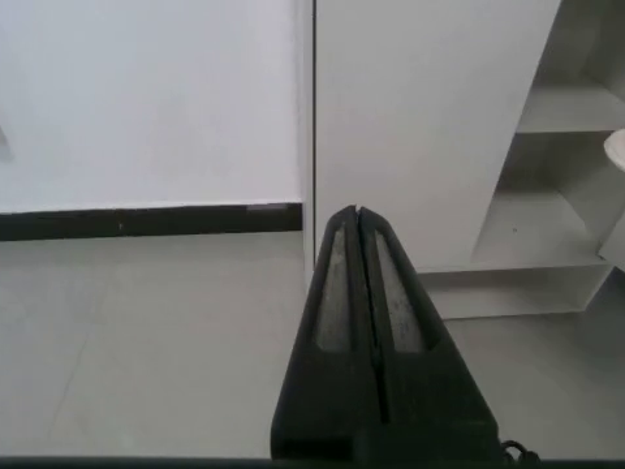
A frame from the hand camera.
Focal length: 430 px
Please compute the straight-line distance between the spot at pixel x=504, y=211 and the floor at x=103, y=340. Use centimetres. 66.2 cm
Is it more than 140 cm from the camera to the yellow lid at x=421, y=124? no yellow lid in view
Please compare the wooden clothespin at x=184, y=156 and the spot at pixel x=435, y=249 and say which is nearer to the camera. not visible
